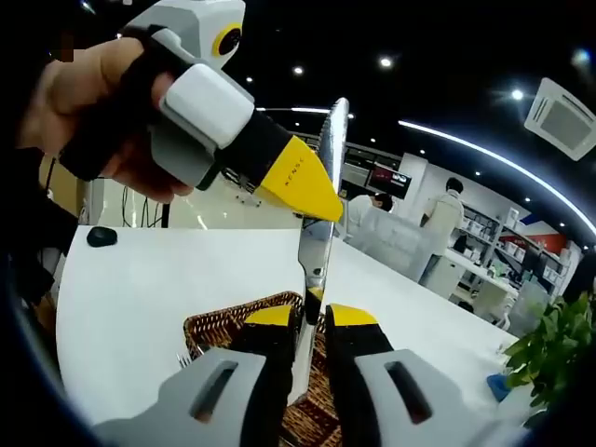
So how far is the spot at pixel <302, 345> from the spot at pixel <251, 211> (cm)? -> roughly 363.5 cm
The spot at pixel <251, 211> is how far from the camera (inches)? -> roughly 140.4 in
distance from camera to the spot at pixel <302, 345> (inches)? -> roughly 3.7 in
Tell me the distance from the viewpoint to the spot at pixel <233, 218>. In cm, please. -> roughly 294.7 cm
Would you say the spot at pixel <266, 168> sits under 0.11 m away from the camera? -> yes
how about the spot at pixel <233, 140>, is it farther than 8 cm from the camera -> no
